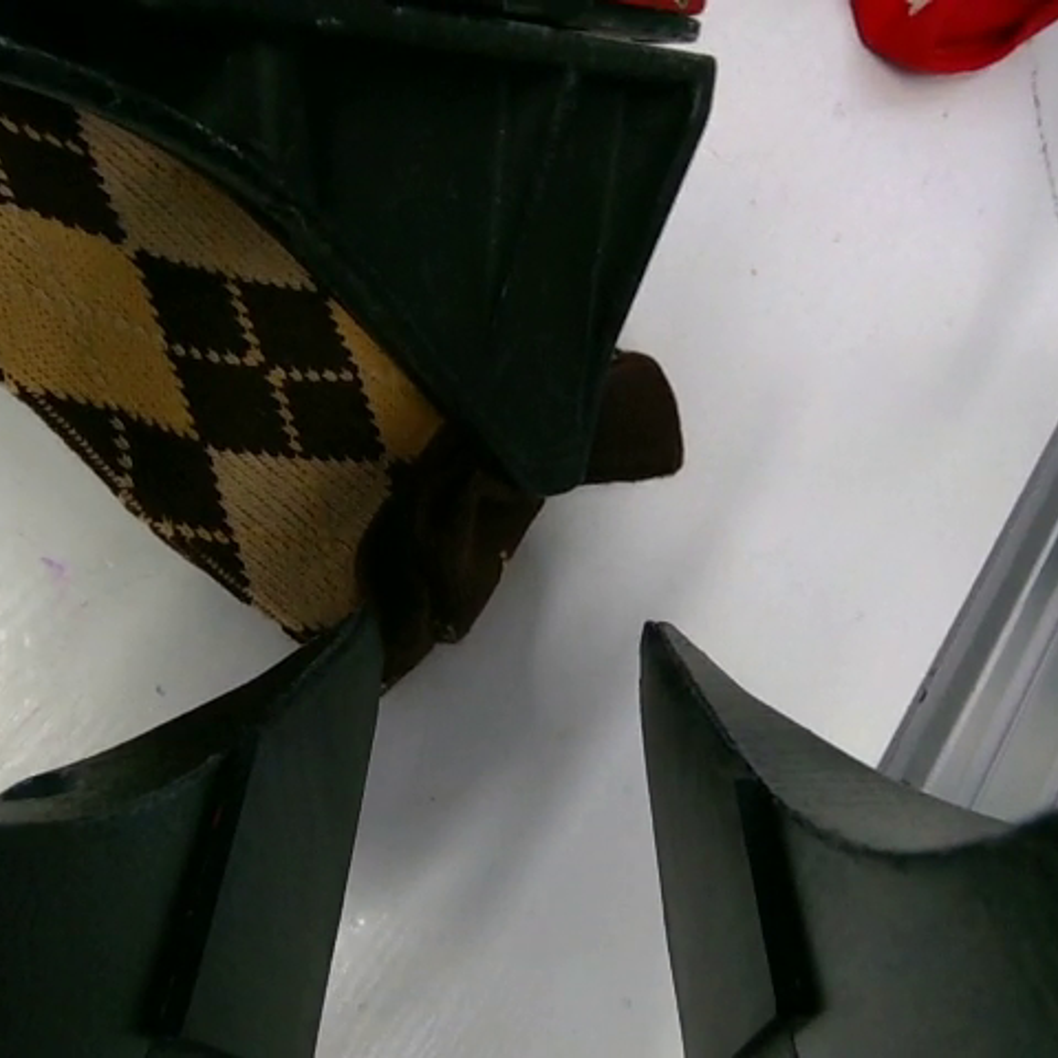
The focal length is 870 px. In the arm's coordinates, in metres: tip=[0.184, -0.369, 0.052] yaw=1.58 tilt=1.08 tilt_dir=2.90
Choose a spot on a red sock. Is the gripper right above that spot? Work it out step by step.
Red sock: at (922, 34)
Going straight down, the gripper lands at: (451, 640)
Gap right in the image ≈ 0.131 m
Gap up in the image ≈ 0.173 m
Image right, in the arm's axes = (cos(yaw), sin(yaw)) = (cos(1.58), sin(1.58)) = (-0.009, 1.000)
Image up, in the arm's axes = (-sin(yaw), cos(yaw)) = (-1.000, -0.009)
Move = gap right × image right + gap up × image up = 0.131 × (-0.009, 1.000) + 0.173 × (-1.000, -0.009) = (-0.174, 0.129) m
Target = tip + move = (0.184, -0.369) + (-0.174, 0.129) = (0.010, -0.240) m
Length of the move = √((-0.174)² + 0.129²) = 0.217 m
Lined up (within 0.02 m)? 0.217 ≥ 0.02, so no
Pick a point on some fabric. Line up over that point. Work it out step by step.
Fabric: at (20, 236)
Going straight down, the gripper lands at: (451, 640)
Gap right in the image ≈ -0.082 m
Gap up in the image ≈ 0.066 m
Image right, in the arm's axes = (cos(yaw), sin(yaw)) = (cos(1.58), sin(1.58)) = (-0.009, 1.000)
Image up, in the arm's axes = (-sin(yaw), cos(yaw)) = (-1.000, -0.009)
Move = gap right × image right + gap up × image up = -0.082 × (-0.009, 1.000) + 0.066 × (-1.000, -0.009) = (-0.065, -0.083) m
Target = tip + move = (0.184, -0.369) + (-0.065, -0.083) = (0.119, -0.452) m
Length of the move = √((-0.065)² + (-0.083)²) = 0.105 m
Lined up already (within 0.02 m)? 0.105 ≥ 0.02, so no
